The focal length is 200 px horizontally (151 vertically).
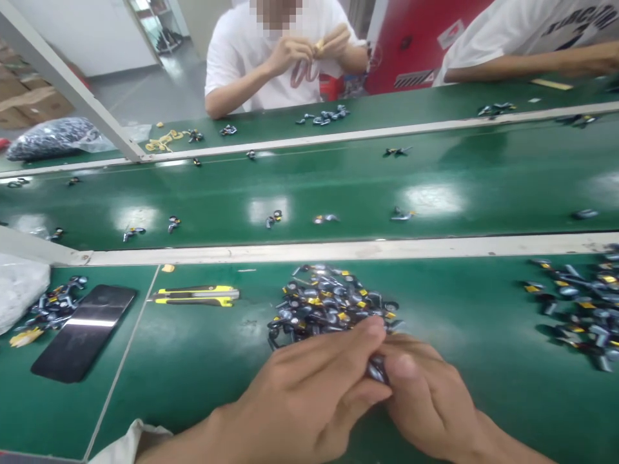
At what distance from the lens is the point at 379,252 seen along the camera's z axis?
36.1cm

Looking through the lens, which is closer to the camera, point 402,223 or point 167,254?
point 167,254

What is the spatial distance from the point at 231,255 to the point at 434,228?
1914mm

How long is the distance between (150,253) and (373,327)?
0.396m

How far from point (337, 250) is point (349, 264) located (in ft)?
0.119

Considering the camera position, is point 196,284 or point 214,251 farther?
point 214,251

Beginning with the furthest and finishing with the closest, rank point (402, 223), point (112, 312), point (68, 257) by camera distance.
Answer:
point (402, 223) → point (68, 257) → point (112, 312)

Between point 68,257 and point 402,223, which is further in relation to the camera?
point 402,223

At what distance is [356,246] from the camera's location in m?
0.369

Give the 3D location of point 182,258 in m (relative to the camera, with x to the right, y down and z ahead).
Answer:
(-0.236, 0.066, 0.330)

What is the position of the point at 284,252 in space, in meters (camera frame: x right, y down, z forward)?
(-0.046, 0.048, 0.350)

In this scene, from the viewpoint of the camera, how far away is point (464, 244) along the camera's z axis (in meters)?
0.391

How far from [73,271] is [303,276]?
18.05 inches

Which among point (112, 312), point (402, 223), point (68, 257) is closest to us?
point (112, 312)

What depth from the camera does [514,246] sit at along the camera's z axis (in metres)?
0.400

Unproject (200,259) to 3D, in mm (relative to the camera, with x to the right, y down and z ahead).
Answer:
(-198, 67, 331)

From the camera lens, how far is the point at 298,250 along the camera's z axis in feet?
1.159

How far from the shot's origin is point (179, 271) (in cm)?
31.2

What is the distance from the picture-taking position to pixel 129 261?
32.2 cm

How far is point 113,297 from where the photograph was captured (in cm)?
27.0

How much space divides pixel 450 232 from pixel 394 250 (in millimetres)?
1847

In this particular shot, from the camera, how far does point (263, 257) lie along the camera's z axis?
340 mm

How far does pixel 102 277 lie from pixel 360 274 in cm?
46.4
